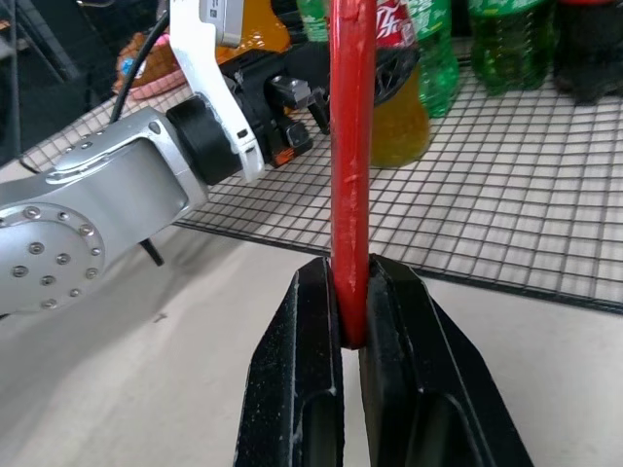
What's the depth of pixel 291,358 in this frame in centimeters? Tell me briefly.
Depth: 6.3 centimetres.

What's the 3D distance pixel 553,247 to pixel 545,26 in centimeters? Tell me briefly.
Roughly 16.7 centimetres in a straight line.

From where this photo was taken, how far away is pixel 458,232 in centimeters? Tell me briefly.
About 21.5 centimetres.

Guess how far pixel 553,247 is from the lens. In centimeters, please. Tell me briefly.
Maybe 18.9 centimetres.

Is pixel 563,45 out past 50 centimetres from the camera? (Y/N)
N

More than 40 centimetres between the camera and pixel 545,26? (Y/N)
N

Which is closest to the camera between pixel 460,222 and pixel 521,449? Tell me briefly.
Pixel 521,449, I think.

